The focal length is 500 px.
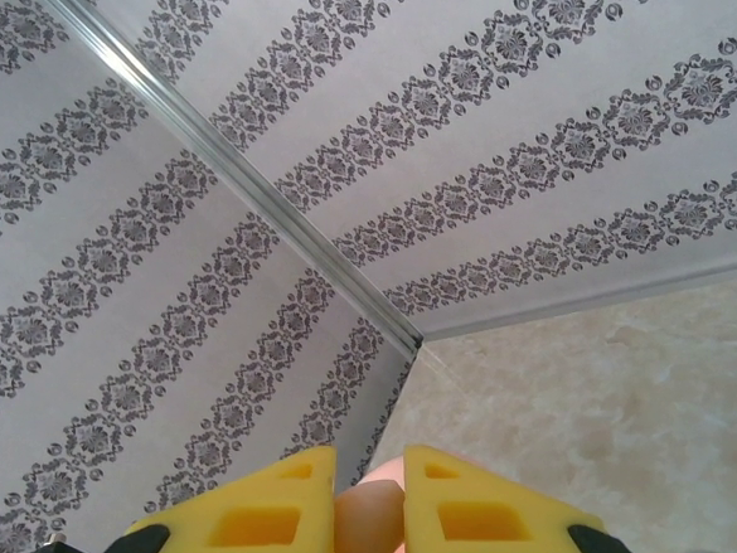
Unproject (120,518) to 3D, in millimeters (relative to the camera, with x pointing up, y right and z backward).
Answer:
(-293, -301, -589)

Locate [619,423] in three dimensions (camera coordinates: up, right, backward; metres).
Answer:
(-0.154, 0.261, -0.510)

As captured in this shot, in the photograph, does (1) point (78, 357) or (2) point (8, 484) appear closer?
(2) point (8, 484)

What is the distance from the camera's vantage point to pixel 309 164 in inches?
29.24

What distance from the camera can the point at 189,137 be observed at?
76.0cm

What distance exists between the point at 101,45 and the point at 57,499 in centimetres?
59.8

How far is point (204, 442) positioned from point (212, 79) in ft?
1.663

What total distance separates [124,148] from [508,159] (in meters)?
0.526

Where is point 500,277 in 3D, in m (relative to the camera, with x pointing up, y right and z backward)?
(-0.002, 0.198, -0.744)

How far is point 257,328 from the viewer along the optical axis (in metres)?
0.768

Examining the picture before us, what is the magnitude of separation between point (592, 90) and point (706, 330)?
0.277 m

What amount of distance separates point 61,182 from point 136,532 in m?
0.699

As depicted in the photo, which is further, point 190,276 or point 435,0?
point 190,276

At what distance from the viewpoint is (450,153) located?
24.53 inches

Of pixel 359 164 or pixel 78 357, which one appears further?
pixel 359 164

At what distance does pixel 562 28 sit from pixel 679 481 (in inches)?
16.82

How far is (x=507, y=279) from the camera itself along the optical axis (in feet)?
2.423

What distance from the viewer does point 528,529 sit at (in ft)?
0.212

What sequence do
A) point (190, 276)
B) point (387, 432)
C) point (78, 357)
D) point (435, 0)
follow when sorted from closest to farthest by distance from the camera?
1. point (435, 0)
2. point (78, 357)
3. point (190, 276)
4. point (387, 432)

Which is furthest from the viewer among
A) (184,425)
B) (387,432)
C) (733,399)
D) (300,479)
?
(387,432)

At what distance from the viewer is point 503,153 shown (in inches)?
23.26

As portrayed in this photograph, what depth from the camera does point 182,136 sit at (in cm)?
75.9

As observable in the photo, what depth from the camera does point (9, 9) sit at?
2.124ft
